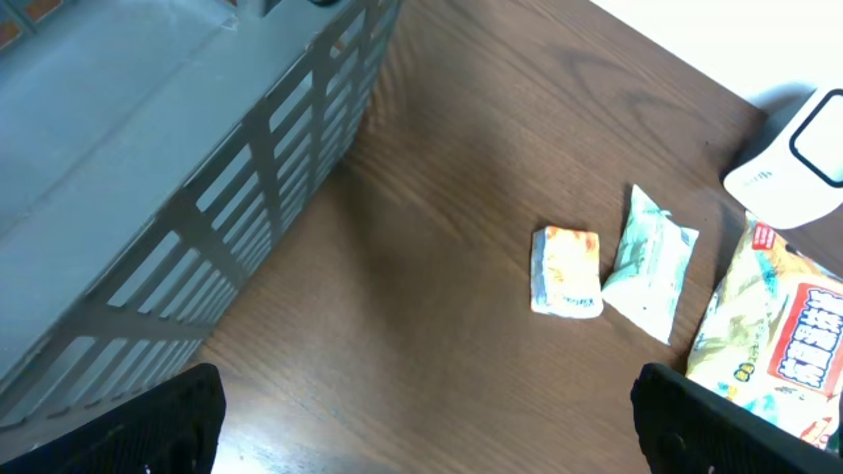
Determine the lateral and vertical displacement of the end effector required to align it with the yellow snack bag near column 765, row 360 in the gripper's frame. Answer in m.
right: 0.280 metres, then down: 0.170 metres
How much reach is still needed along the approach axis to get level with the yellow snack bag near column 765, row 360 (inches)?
7.8 inches
